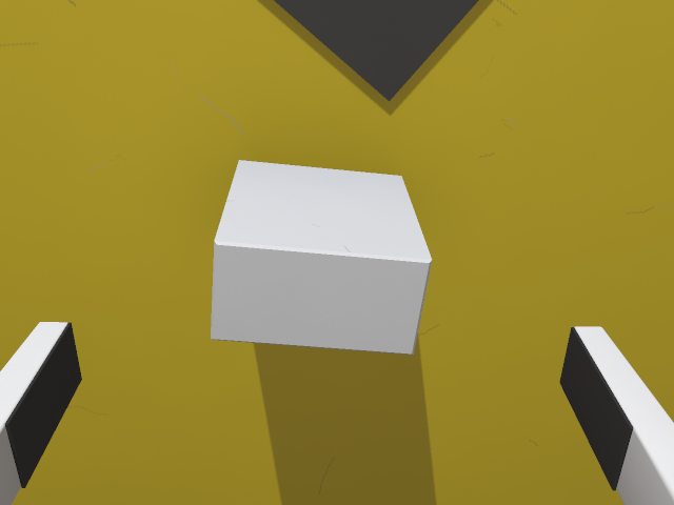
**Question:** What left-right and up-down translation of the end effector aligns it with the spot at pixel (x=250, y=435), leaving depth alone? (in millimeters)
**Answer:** left by 36; down by 131

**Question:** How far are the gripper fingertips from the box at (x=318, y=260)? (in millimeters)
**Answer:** 48

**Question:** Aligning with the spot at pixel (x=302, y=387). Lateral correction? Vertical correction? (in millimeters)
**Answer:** left by 11; down by 105

